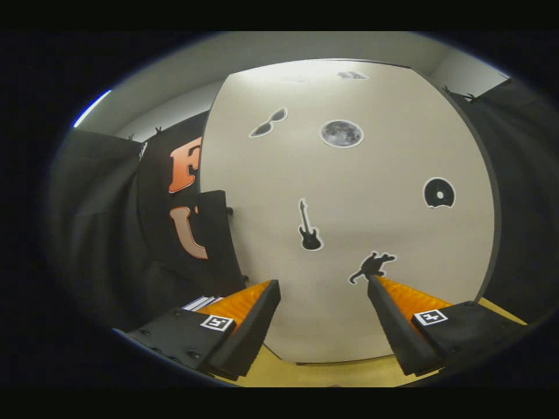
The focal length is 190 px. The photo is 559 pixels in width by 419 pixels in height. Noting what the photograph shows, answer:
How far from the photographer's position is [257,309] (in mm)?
103

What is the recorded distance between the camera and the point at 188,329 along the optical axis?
0.216 feet

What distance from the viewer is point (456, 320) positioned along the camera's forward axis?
4.3 centimetres

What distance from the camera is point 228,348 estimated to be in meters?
0.059

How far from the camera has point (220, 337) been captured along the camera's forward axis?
0.064 m

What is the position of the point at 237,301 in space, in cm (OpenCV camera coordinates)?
(-3.2, 6.9, 11.4)

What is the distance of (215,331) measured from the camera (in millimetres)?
68

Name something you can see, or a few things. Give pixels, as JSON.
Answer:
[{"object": "closed cabinet door", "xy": [351, 221]}]

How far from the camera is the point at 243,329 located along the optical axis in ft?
0.256

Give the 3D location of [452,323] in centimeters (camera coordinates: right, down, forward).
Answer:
(7.4, 6.1, 4.3)

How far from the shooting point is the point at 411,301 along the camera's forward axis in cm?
8.4
